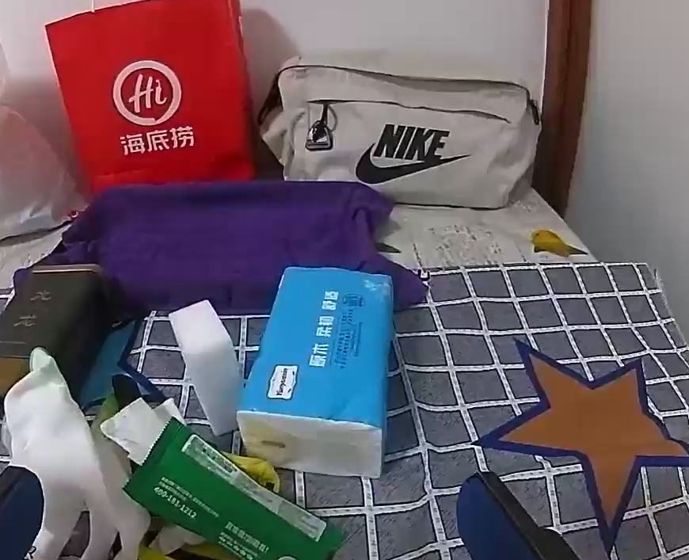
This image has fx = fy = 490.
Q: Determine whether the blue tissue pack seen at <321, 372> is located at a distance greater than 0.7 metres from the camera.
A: Nope.
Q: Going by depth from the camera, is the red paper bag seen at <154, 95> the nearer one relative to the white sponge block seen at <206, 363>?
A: Nope.
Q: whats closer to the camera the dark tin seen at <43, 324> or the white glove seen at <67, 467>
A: When the dark tin seen at <43, 324> and the white glove seen at <67, 467> are compared by distance to the camera, the closer is the white glove.
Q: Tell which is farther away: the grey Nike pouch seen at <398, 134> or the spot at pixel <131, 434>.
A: Depth comparison of the grey Nike pouch seen at <398, 134> and the spot at pixel <131, 434>: the farther is the grey Nike pouch seen at <398, 134>.
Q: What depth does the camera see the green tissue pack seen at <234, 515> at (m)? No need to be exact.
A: The depth of the green tissue pack seen at <234, 515> is 0.24 metres.
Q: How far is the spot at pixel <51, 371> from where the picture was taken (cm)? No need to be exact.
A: The spot at pixel <51, 371> appears at a camera distance of 25 centimetres.
